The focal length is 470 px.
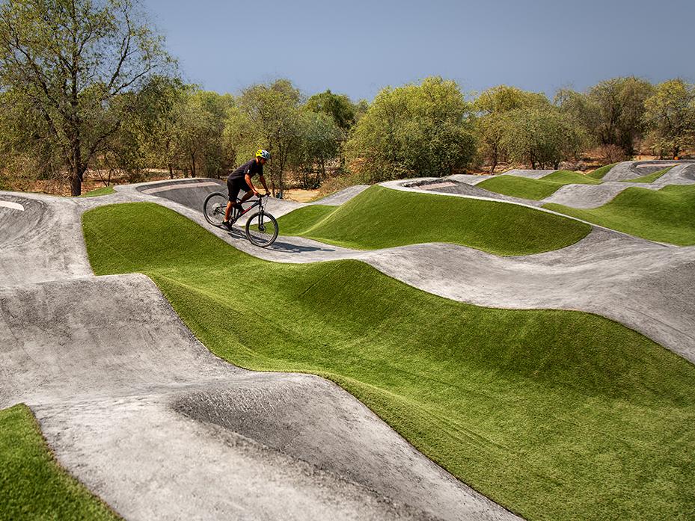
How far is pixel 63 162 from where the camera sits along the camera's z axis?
125 ft

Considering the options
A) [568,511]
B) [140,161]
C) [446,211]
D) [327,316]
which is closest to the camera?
[568,511]

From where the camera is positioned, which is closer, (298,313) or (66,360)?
(66,360)

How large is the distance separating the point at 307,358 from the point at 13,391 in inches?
232

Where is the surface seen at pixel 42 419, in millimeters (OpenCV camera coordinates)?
(-3588, 1872, 5514)

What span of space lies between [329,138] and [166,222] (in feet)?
181

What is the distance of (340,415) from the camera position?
7.61 metres

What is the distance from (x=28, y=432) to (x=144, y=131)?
37.0m

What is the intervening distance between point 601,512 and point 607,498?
0.37m

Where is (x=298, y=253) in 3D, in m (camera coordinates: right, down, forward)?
(-1.90, -0.26, 18.40)

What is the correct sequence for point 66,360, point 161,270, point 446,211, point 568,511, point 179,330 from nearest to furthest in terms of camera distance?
1. point 568,511
2. point 66,360
3. point 179,330
4. point 161,270
5. point 446,211

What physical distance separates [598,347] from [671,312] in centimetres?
339

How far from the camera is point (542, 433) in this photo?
8.92 meters

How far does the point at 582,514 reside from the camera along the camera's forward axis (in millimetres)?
7056

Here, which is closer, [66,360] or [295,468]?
[295,468]

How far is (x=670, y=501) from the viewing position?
734cm

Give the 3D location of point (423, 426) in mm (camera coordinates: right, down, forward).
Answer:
(1326, 2889, 8254)

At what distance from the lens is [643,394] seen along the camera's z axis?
9.83 meters

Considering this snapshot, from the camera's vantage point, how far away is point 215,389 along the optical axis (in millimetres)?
7192

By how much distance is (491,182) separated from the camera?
143ft

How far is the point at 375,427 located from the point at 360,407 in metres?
0.61

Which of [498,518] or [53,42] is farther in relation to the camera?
[53,42]

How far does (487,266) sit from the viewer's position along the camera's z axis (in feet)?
61.4
